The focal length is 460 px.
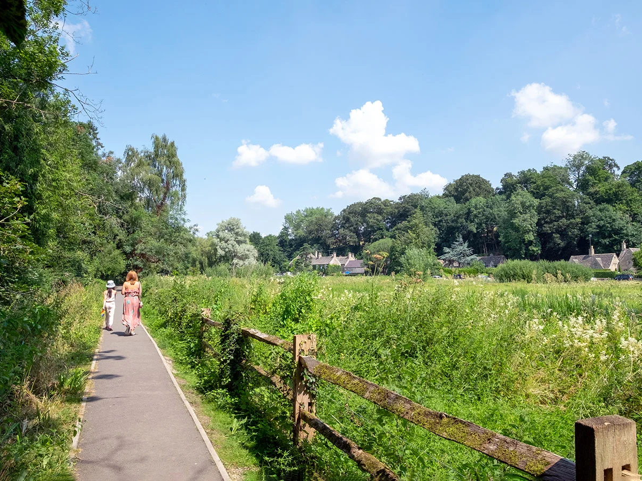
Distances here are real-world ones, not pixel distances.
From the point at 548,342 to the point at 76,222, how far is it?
18.6 m

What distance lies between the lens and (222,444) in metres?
5.67

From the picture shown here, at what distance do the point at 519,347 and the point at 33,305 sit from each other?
23.5ft

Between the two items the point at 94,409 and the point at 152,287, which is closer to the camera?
the point at 94,409

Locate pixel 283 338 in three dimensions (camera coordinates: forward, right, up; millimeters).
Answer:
(7875, -637, -1672)

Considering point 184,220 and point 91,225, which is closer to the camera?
point 91,225

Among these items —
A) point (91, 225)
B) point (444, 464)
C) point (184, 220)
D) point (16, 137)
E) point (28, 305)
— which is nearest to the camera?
point (444, 464)

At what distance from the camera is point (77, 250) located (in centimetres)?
2334

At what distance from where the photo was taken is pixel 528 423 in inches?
191

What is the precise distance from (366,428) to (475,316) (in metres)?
5.03

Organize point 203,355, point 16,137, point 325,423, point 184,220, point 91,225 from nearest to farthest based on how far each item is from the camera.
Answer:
point 325,423 → point 203,355 → point 16,137 → point 91,225 → point 184,220

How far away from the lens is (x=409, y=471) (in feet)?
11.1

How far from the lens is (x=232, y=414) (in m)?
6.73

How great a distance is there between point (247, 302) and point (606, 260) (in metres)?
80.1

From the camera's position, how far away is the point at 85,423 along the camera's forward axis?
609 cm

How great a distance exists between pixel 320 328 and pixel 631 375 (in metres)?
4.56

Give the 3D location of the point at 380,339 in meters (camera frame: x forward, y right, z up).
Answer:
(7.31, 0.94, -1.56)

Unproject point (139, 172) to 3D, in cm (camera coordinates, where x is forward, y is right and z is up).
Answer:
(4443, -1761, 660)

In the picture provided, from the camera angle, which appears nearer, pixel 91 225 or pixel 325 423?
pixel 325 423

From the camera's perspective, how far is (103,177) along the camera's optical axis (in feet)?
123

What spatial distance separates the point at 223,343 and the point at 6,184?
20.0 ft

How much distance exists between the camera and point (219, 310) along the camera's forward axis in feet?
30.4

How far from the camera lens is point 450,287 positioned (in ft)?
31.4
